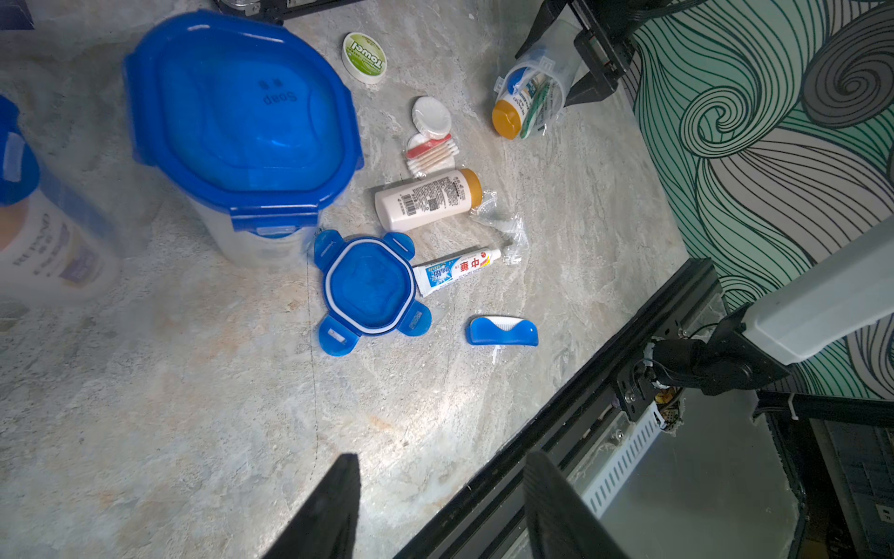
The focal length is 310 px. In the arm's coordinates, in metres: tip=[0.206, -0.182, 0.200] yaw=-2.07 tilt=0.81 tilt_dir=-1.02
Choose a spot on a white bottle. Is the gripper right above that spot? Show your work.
White bottle: pixel (426, 198)
Where the gripper would land: (333, 395)
Offset right in the picture ≈ 0.076 m
Offset up in the picture ≈ 0.178 m
Picture right, in the arm's axes = (cos(yaw), sin(yaw)) = (cos(-2.07), sin(-2.07)) = (-0.479, -0.878)
Picture up, in the arm's axes = (-sin(yaw), cos(yaw)) = (0.878, -0.479)
Move = offset right × picture right + offset up × picture up = 0.076 × (-0.479, -0.878) + 0.178 × (0.878, -0.479) = (0.120, -0.152) m
New position = tip + move = (0.206, -0.182) + (0.120, -0.152) = (0.326, -0.334) m
Length of the move = √(0.120² + (-0.152)²) = 0.194 m
Lined up (within 0.02 m)? 0.194 ≥ 0.02, so no
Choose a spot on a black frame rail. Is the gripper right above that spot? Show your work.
Black frame rail: pixel (556, 426)
Where the gripper would land: (333, 395)
Offset right in the picture ≈ 0.256 m
Offset up in the picture ≈ -0.046 m
Picture right, in the arm's axes = (cos(yaw), sin(yaw)) = (cos(-2.07), sin(-2.07)) = (-0.479, -0.878)
Picture up, in the arm's axes = (-sin(yaw), cos(yaw)) = (0.878, -0.479)
Move = offset right × picture right + offset up × picture up = 0.256 × (-0.479, -0.878) + (-0.046) × (0.878, -0.479) = (-0.163, -0.203) m
New position = tip + move = (0.206, -0.182) + (-0.163, -0.203) = (0.043, -0.385) m
Length of the move = √((-0.163)² + (-0.203)²) = 0.260 m
Lined up (within 0.02 m)? 0.260 ≥ 0.02, so no
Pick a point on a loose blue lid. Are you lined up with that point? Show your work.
Loose blue lid: pixel (370, 290)
Where the gripper would land: (333, 395)
Offset right in the picture ≈ 0.025 m
Offset up in the picture ≈ 0.085 m
Picture right, in the arm's axes = (cos(yaw), sin(yaw)) = (cos(-2.07), sin(-2.07)) = (-0.479, -0.878)
Picture up, in the arm's axes = (-sin(yaw), cos(yaw)) = (0.878, -0.479)
Move = offset right × picture right + offset up × picture up = 0.025 × (-0.479, -0.878) + 0.085 × (0.878, -0.479) = (0.063, -0.063) m
New position = tip + move = (0.206, -0.182) + (0.063, -0.063) = (0.269, -0.245) m
Length of the move = √(0.063² + (-0.063)²) = 0.089 m
Lined up (within 0.02 m)? 0.089 ≥ 0.02, so no
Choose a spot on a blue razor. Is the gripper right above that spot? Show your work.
Blue razor: pixel (500, 330)
Where the gripper would land: (333, 395)
Offset right in the picture ≈ 0.174 m
Offset up in the picture ≈ 0.056 m
Picture right, in the arm's axes = (cos(yaw), sin(yaw)) = (cos(-2.07), sin(-2.07)) = (-0.479, -0.878)
Picture up, in the arm's axes = (-sin(yaw), cos(yaw)) = (0.878, -0.479)
Move = offset right × picture right + offset up × picture up = 0.174 × (-0.479, -0.878) + 0.056 × (0.878, -0.479) = (-0.034, -0.180) m
New position = tip + move = (0.206, -0.182) + (-0.034, -0.180) = (0.172, -0.362) m
Length of the move = √((-0.034)² + (-0.180)²) = 0.183 m
Lined up (within 0.02 m)? 0.183 ≥ 0.02, so no
